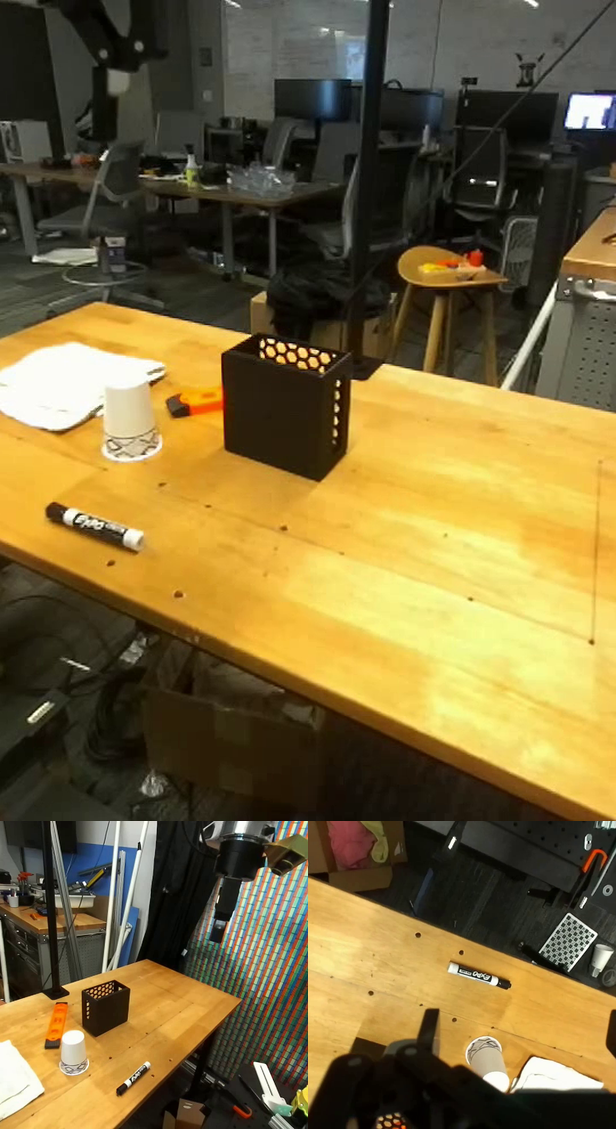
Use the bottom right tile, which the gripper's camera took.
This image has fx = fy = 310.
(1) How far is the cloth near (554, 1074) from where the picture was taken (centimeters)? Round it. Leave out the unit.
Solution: 66
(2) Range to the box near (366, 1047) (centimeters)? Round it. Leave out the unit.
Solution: 58
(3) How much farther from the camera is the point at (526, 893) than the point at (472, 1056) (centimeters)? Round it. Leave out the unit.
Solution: 78
